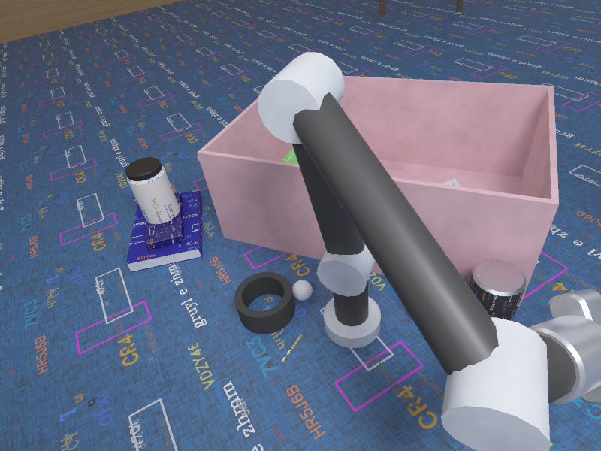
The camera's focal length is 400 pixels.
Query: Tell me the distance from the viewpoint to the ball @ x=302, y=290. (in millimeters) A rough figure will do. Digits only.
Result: 723
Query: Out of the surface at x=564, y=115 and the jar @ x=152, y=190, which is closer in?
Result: jar @ x=152, y=190
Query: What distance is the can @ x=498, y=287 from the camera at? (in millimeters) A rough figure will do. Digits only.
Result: 585
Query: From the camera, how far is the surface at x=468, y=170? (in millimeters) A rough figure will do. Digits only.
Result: 990
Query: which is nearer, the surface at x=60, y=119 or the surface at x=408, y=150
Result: surface at x=408, y=150
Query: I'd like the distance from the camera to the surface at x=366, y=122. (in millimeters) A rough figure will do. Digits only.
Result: 1019
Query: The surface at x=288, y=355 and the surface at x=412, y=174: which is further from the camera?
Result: surface at x=412, y=174
